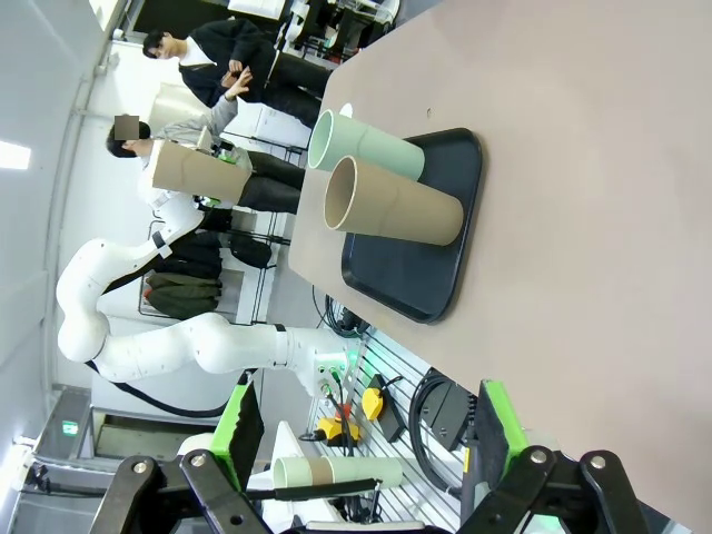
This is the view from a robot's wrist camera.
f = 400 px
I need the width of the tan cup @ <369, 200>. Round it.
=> 0.07 m.
